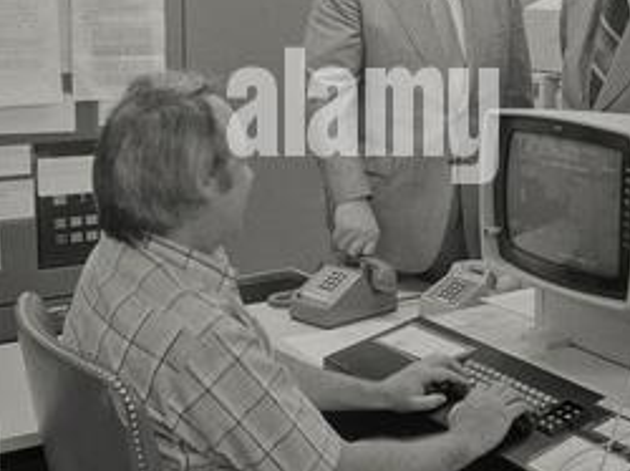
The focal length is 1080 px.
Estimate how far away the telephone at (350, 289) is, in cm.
205.3
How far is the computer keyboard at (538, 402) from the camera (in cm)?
158.9
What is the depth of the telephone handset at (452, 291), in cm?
212.5
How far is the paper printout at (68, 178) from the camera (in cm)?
227.3
